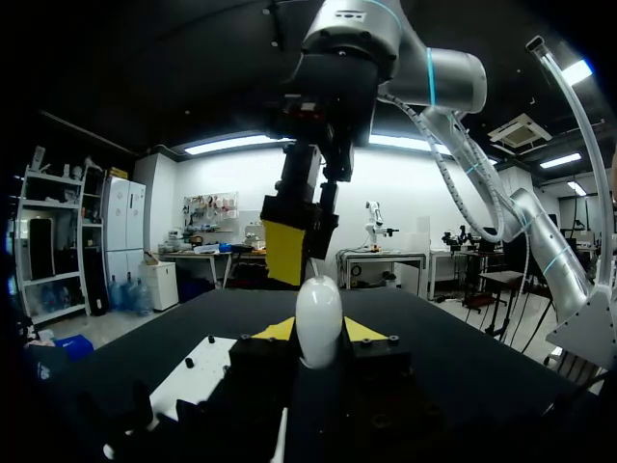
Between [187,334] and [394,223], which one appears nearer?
[187,334]

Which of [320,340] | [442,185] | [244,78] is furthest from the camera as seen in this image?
[442,185]

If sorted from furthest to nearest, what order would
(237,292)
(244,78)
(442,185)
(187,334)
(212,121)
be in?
(442,185) > (212,121) > (244,78) > (237,292) > (187,334)

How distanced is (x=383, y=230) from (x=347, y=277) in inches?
30.48

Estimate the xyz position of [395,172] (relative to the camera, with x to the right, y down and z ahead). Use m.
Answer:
(1.241, -1.202, 3.158)

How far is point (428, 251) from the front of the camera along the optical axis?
2.604 metres

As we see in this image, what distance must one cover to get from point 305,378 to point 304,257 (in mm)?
202

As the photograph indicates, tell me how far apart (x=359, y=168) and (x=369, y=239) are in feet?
3.913

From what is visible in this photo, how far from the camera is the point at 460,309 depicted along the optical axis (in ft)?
6.988

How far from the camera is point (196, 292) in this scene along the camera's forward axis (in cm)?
238.4

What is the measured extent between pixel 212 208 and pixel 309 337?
355.5cm

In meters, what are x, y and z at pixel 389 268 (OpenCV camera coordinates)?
(1.077, 0.412, 3.123)

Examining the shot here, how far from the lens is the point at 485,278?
28.84 inches

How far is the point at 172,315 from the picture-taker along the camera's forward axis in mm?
367

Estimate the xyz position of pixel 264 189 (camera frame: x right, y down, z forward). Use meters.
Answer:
(-0.934, -0.858, 3.106)

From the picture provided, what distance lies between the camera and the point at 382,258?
219.5 centimetres

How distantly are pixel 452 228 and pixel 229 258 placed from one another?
3656mm

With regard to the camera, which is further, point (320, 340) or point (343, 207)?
point (343, 207)

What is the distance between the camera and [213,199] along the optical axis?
3.058m

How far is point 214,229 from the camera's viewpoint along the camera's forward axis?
9.980ft

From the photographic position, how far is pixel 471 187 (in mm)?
3164

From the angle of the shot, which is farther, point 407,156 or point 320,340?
point 407,156

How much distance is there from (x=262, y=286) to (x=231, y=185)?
1.874m
